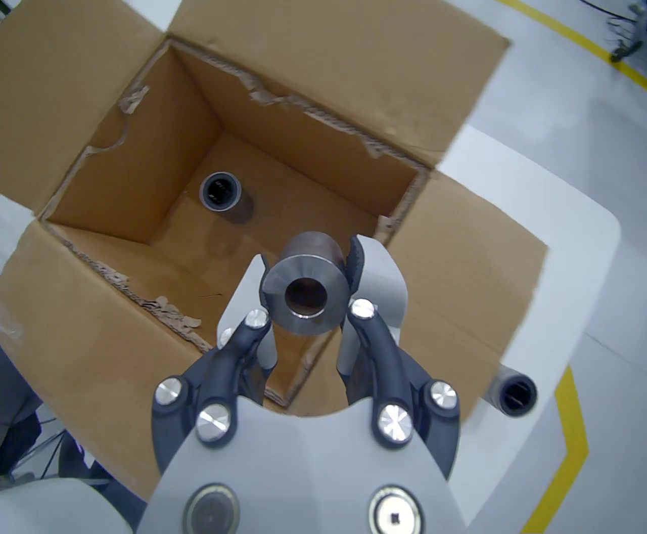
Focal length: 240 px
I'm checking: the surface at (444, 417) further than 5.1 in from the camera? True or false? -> false
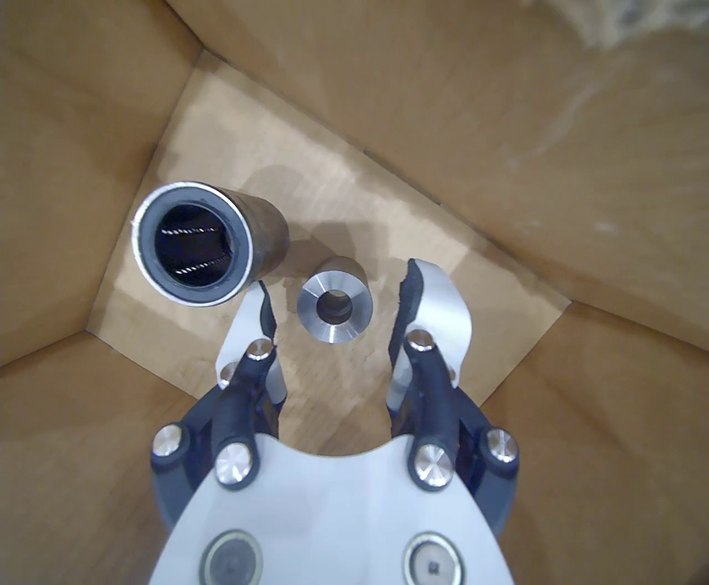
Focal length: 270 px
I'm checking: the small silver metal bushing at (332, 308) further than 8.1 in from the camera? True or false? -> false
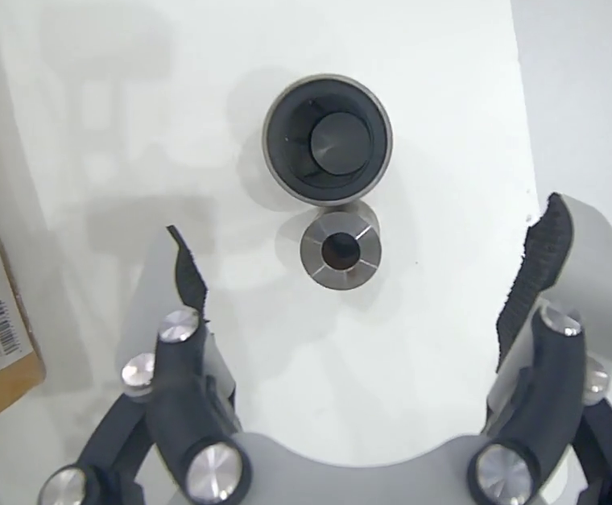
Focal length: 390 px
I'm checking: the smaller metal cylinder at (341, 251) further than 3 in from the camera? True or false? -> true
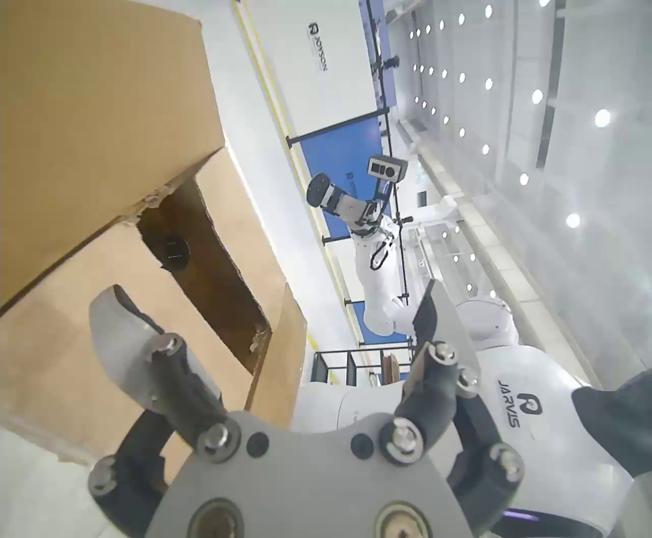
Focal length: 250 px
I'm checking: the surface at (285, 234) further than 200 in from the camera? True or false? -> false
